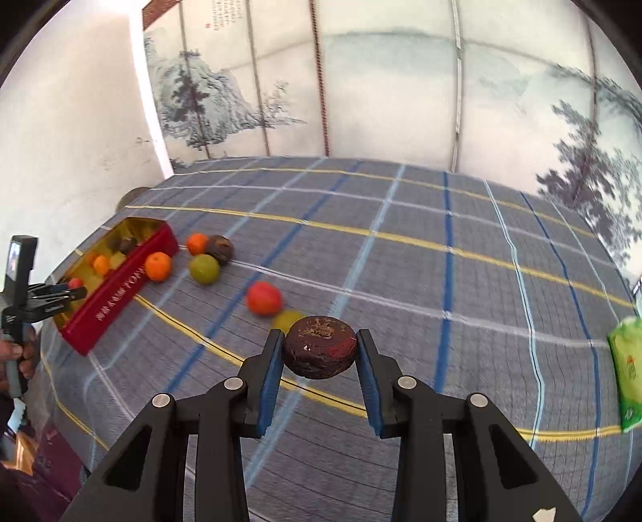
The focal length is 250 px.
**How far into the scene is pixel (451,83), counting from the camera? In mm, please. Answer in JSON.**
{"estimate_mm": 537}

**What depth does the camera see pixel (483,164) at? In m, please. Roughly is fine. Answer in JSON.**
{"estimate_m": 0.65}

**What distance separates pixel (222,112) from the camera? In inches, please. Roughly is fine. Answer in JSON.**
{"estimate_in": 45}

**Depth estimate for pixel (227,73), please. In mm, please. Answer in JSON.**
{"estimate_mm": 951}

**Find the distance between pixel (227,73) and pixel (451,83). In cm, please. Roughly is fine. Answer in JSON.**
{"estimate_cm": 113}

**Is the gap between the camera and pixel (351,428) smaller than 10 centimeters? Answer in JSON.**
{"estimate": false}

